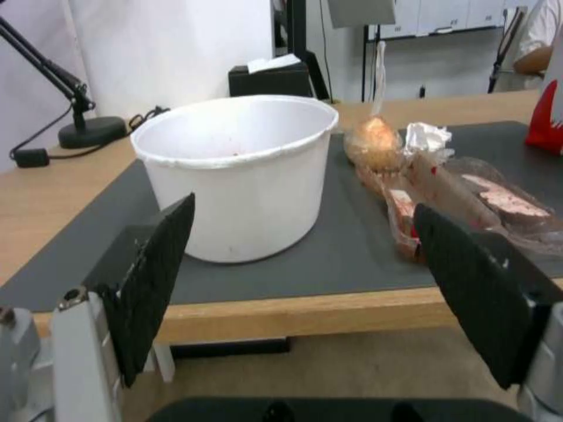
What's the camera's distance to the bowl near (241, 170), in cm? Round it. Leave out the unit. 24
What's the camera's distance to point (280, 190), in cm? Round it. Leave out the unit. 26
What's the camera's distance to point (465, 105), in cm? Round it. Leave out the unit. 74
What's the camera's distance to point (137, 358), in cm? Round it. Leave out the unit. 8
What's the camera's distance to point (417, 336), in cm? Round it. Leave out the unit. 121
